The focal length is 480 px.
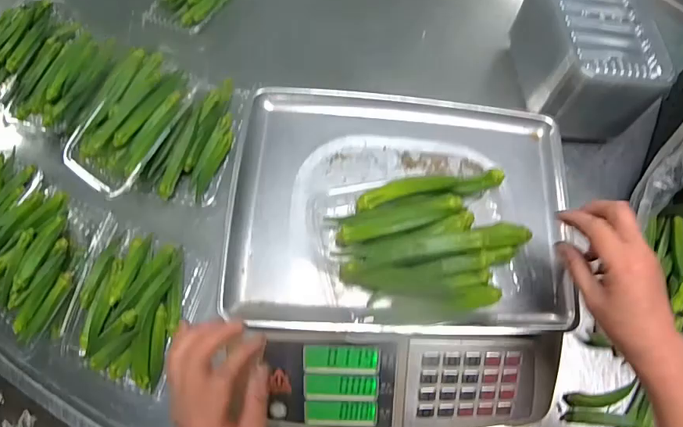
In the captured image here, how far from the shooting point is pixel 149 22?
0.670 meters

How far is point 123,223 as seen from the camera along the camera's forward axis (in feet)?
1.838

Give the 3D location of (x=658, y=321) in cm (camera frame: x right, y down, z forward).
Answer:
(22.5, 7.5, 28.5)

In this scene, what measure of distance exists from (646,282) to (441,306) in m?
0.178

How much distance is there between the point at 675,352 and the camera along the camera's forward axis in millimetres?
278

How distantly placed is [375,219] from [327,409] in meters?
0.196

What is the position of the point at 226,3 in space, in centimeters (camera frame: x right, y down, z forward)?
(-19.1, -32.3, 68.6)

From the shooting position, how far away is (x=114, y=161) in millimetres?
527

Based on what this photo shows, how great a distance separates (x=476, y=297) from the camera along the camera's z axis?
0.410 meters

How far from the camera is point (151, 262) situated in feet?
1.710

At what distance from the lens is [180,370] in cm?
31.9

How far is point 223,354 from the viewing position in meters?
0.322

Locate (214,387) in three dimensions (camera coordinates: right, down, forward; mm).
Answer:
(-90, 113, 305)

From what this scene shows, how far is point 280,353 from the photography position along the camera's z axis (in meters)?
0.436
